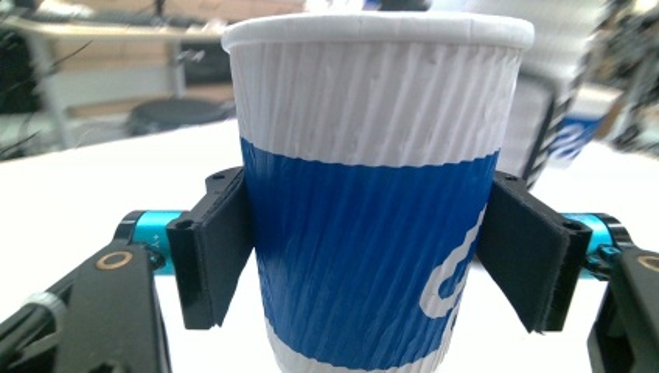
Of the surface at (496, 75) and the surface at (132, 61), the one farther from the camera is the surface at (132, 61).
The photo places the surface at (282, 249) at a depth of 79 millimeters.
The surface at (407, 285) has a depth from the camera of 72 millimeters.
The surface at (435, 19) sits 52 millimeters from the camera.
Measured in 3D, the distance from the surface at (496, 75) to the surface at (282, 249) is 57 millimeters.
